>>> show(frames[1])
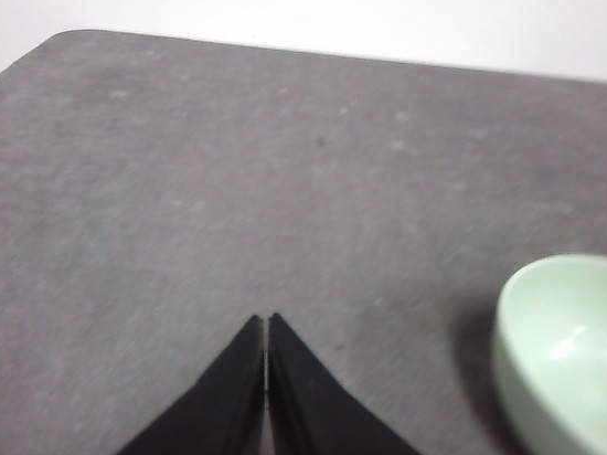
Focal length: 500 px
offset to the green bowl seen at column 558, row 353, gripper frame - right: 0.153 m; down: 0.093 m; forward: 0.117 m
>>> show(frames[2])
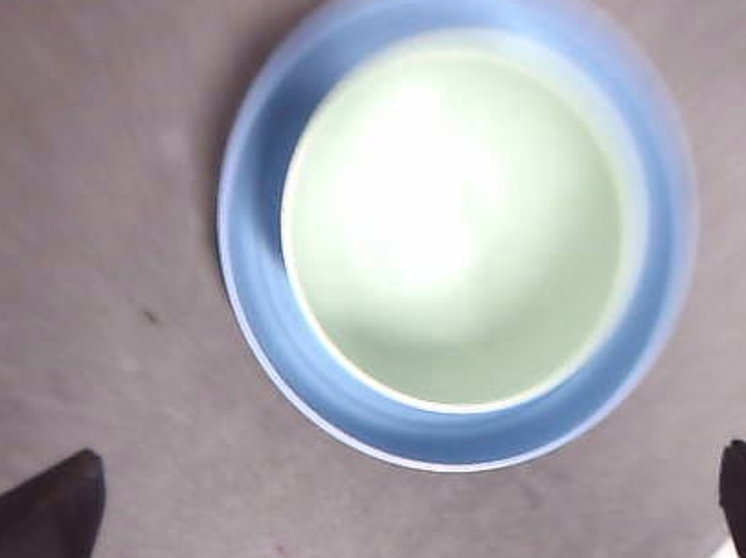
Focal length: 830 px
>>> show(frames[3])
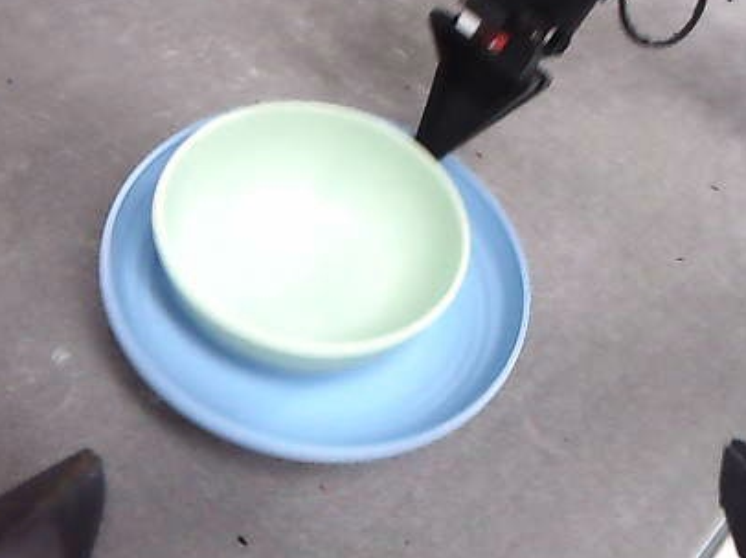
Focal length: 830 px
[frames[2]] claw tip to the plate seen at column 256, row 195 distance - 0.231 m
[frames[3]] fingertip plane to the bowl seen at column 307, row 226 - 0.320 m
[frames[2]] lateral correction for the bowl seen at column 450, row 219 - right
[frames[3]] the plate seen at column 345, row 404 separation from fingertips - 0.278 m
